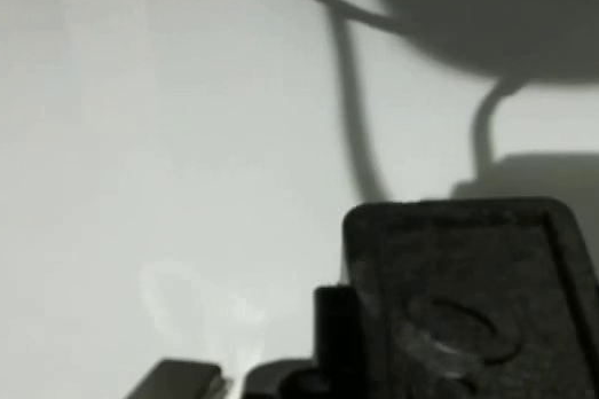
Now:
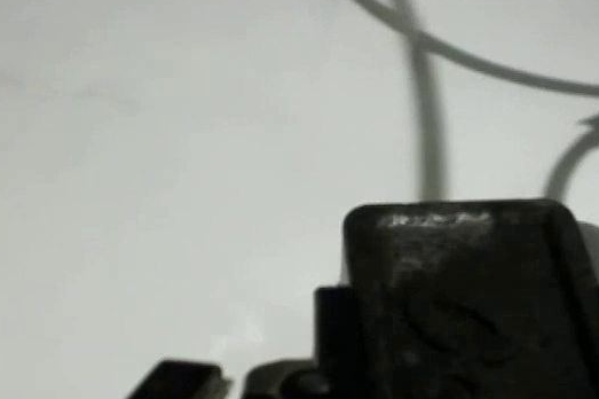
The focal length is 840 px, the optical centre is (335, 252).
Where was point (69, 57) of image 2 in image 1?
out of view
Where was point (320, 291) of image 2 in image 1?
on the gripper
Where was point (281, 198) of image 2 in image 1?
out of view
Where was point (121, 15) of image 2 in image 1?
out of view
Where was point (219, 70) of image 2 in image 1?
out of view
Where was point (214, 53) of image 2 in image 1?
out of view
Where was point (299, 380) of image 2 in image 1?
on the gripper
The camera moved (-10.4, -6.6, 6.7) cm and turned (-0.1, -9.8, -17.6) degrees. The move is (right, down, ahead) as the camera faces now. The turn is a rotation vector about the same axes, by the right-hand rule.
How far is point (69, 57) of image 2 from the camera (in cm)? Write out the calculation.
In image 1: out of view, so can't triangulate
Depth ≈ 40.1 cm
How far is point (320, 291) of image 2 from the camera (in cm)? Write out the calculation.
In image 1: it moves with the camera, so can't triangulate
Depth ≈ 15.7 cm
